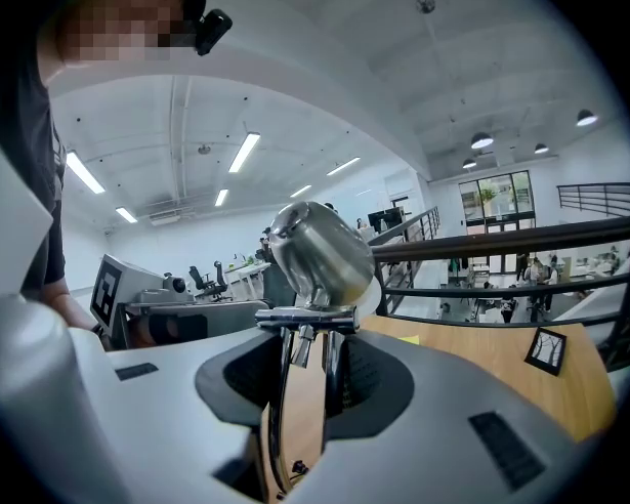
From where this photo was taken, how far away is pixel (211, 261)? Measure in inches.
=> 206.6 inches
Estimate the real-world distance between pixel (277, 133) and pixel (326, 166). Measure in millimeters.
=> 2665 millimeters
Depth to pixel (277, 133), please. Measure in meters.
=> 3.137 meters
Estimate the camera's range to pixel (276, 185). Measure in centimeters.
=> 626.4 centimeters
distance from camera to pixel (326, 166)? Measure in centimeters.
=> 541.3 centimeters
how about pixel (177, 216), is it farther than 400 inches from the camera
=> No
